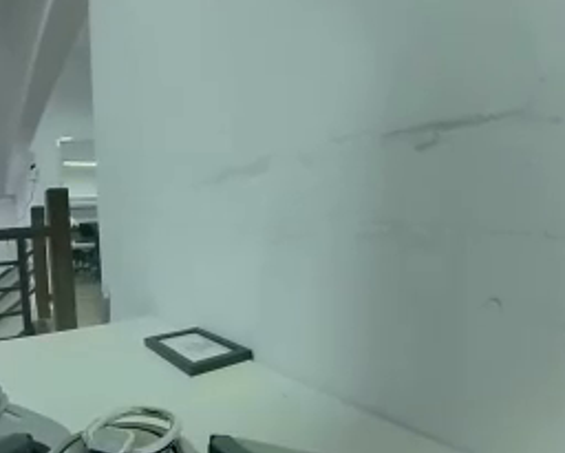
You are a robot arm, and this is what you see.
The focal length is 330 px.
If you measured straight from the point at (168, 142) to the point at (9, 76) with a ruler, what would you get? Answer in a sentence.
The distance of the point at (168, 142) from the point at (9, 76) is about 359.5 centimetres.
So how far away from us is the point at (195, 111) in this picture? Tell me briefly.
The depth of the point at (195, 111) is 58.3 centimetres.
Distance of the point at (307, 378) from the lens? Answer in a sentence.
Relative to the camera, the point at (307, 378) sits at a depth of 42.1 centimetres.
Estimate the distance from the camera to the point at (168, 142). Answer in a sentence.
The camera is separated from the point at (168, 142) by 65.1 centimetres.
How much farther from the viewer is the point at (27, 306) than the point at (162, 184)? Answer in a sentence.
Depth-wise, the point at (27, 306) exceeds the point at (162, 184) by 112.3 centimetres.
Which would the camera see as farther away: the point at (9, 76) or the point at (404, 191)? Answer in a sentence.
Between the point at (404, 191) and the point at (9, 76), the one that lies farther from the camera is the point at (9, 76).
